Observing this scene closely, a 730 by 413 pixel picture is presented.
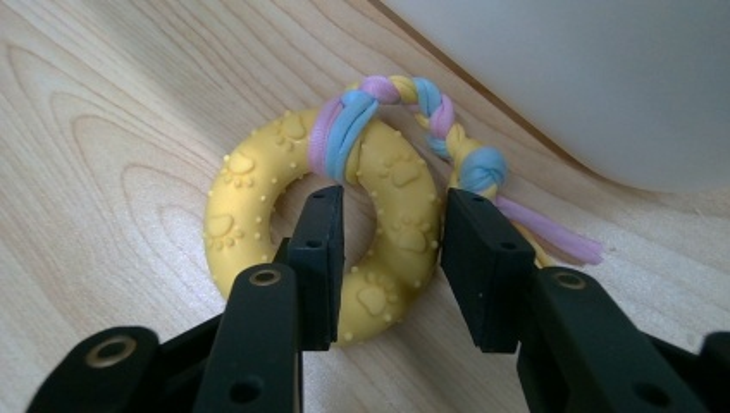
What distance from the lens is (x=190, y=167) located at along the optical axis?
0.423ft

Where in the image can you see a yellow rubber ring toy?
[250,181]

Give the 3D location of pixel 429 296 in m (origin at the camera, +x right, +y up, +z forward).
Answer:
(0.020, -0.028, 0.114)

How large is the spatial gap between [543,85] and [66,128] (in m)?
0.16

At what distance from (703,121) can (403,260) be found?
7.1 cm

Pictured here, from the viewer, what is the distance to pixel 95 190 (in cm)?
13.0

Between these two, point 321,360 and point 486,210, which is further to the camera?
point 321,360

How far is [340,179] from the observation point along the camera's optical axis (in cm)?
10.3

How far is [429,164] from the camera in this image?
0.12 metres

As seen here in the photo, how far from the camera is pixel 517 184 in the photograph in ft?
0.39

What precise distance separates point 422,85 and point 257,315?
0.08m

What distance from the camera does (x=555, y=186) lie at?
118mm

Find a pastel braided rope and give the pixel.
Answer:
(431,104)

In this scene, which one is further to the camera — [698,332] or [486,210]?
[698,332]

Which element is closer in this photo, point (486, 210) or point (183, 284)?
point (486, 210)

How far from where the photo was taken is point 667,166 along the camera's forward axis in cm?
9.3

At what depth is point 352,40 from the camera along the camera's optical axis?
135mm

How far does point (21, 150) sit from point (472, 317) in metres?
0.16

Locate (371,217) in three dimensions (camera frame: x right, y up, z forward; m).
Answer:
(0.002, -0.004, 0.121)
